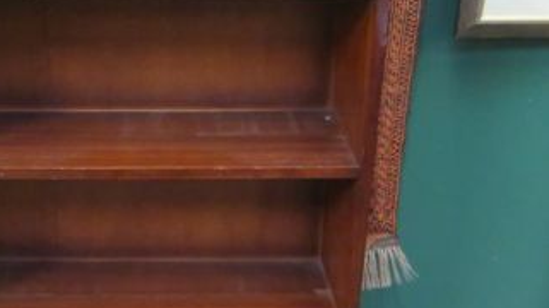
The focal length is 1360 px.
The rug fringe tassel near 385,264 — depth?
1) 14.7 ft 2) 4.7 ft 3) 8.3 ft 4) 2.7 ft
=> 3)
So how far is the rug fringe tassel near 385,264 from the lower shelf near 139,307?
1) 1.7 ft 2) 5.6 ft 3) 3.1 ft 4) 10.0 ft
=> 1)
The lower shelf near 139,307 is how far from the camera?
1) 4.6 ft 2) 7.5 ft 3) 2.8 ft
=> 2)
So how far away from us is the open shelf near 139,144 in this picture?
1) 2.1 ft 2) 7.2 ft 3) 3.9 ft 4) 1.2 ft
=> 2)
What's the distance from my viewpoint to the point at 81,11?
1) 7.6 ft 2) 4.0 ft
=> 1)
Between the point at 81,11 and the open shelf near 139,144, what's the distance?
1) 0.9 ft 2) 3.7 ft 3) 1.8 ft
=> 1)
